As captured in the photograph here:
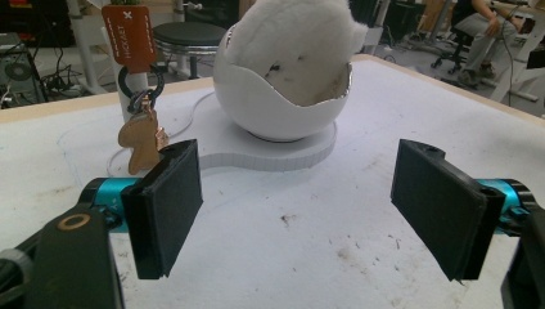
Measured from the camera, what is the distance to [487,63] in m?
2.898

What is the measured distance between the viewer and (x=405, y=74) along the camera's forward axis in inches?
23.42

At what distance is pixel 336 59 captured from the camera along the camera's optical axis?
27.2cm

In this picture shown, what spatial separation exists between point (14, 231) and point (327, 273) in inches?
8.29

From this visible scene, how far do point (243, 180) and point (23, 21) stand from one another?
8.734 ft

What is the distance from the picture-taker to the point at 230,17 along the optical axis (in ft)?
8.411

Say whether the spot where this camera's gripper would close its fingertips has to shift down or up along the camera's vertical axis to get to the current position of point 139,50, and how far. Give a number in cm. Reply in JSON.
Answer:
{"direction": "up", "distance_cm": 7.2}

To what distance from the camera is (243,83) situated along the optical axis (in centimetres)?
23.3

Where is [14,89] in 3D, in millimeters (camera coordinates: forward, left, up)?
(1236, 1151, 290)

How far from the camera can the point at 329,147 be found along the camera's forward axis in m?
0.303

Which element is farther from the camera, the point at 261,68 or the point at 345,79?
the point at 345,79

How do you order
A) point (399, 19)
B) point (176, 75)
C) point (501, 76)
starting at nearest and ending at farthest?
point (176, 75)
point (501, 76)
point (399, 19)

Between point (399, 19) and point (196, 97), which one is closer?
point (196, 97)

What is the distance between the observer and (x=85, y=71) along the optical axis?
1.565m

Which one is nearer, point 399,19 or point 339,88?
point 339,88

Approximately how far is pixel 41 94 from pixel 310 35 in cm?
156.5

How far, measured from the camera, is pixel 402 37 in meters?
3.755

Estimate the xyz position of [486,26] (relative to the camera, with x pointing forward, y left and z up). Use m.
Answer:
(2.704, -2.089, 1.252)

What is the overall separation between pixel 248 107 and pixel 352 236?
0.137m

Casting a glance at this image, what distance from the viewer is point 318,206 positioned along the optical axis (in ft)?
0.784

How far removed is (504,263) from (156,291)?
0.255 meters

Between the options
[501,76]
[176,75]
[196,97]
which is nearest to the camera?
[196,97]

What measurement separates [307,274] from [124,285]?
11.4cm

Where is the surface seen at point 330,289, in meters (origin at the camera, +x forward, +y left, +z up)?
(0.180, -0.038, -0.087)

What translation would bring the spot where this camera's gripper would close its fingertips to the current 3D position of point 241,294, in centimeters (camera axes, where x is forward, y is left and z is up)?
(5.6, 2.9, -7.8)

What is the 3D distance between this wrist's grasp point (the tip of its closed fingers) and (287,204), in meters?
0.128

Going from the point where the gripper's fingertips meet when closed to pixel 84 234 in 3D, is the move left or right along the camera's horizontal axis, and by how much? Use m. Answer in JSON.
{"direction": "left", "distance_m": 0.049}
